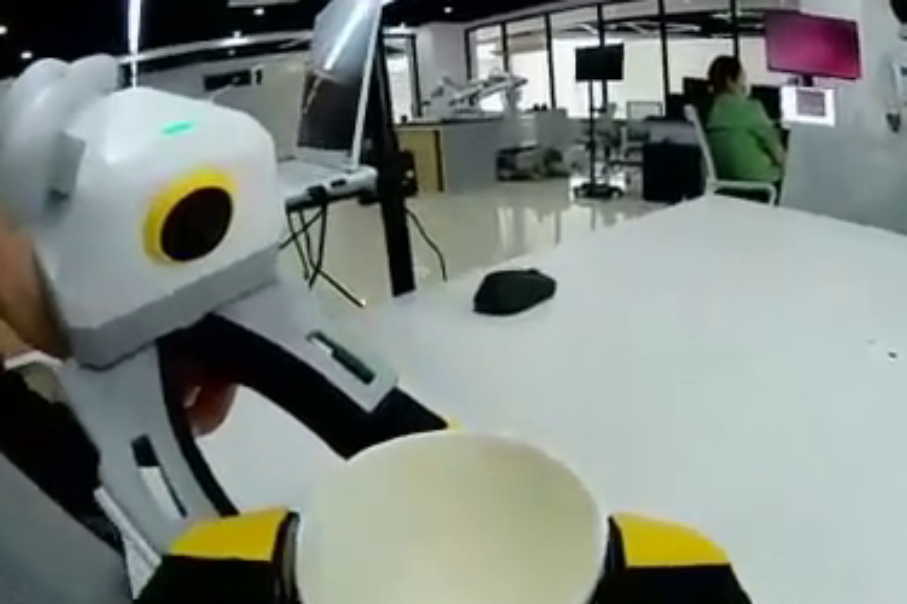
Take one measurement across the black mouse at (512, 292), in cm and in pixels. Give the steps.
Physical size ~ 9.0 cm
Edges: (477, 292), (555, 292)
Apparent size = 555 - 477 = 78 px
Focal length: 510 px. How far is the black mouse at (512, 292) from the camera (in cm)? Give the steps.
Distance from the camera = focal length * physical size / apparent size = 510 * 9.0 / 78 = 58.8 cm
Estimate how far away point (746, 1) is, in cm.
410.8
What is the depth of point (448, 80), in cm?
519.7
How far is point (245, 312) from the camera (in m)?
0.164
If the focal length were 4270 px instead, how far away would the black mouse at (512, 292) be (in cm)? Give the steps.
Distance from the camera = focal length * physical size / apparent size = 4270 * 9.0 / 78 = 492.7 cm
